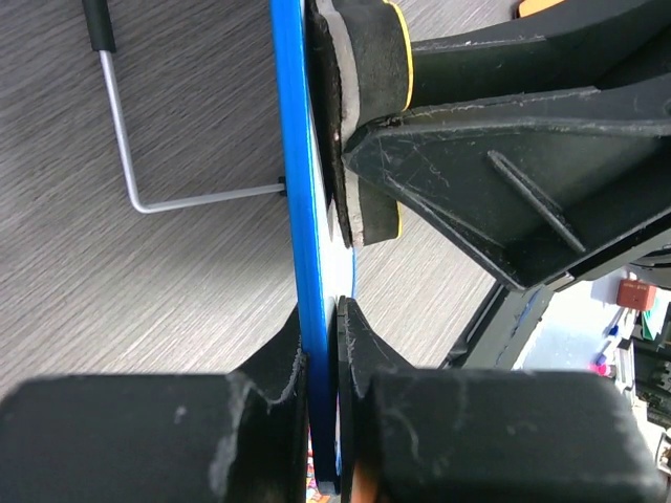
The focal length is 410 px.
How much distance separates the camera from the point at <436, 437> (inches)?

1.2 in.

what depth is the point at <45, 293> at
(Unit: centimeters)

20.0 cm.

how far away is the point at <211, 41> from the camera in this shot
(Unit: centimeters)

23.4 cm.

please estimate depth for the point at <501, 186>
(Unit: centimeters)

11.5 cm.

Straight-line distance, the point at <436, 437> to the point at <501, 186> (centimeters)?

9.8 cm.

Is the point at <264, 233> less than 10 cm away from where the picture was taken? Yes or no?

No.

